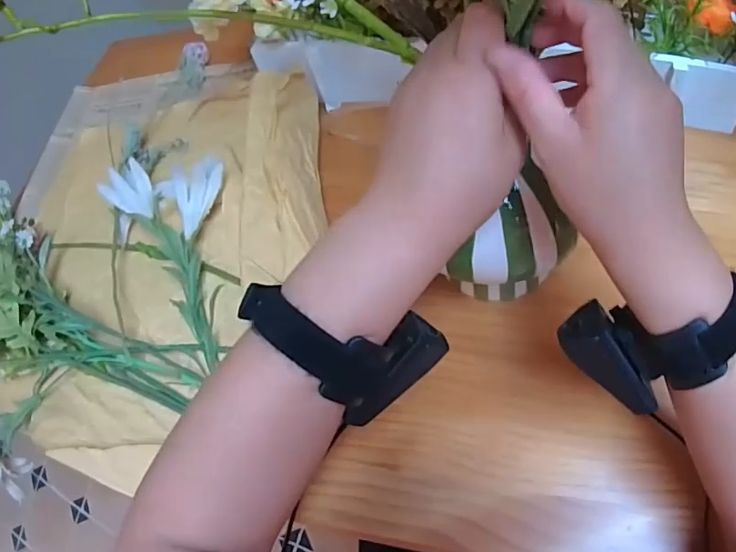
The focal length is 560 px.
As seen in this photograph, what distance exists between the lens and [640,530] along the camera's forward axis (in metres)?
0.341

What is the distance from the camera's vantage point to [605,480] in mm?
362

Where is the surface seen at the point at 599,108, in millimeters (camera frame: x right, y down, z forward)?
(92, -68, 205)

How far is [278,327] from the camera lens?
0.263 meters

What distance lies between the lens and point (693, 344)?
22.4cm

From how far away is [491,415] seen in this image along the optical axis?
39.9 centimetres

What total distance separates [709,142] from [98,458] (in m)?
0.641

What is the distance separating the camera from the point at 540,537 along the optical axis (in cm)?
35.6

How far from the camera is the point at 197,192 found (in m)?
0.512

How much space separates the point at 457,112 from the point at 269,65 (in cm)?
37.3

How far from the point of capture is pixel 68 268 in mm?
570

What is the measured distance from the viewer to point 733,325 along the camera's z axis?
0.724ft

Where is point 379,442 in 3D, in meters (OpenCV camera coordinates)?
(0.007, 0.127, 0.414)

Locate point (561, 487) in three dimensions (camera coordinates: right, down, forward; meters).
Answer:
(0.138, 0.153, 0.368)

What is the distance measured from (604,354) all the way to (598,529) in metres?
0.171
